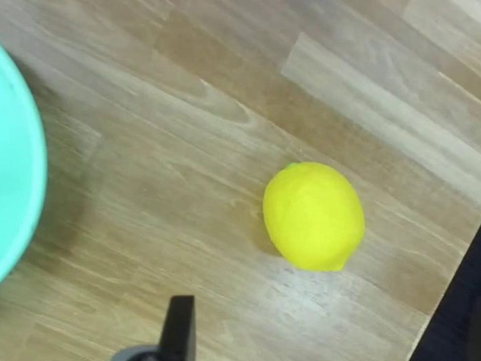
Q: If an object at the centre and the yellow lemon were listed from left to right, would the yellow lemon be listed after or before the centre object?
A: after
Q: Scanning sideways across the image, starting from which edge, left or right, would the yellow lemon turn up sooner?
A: right
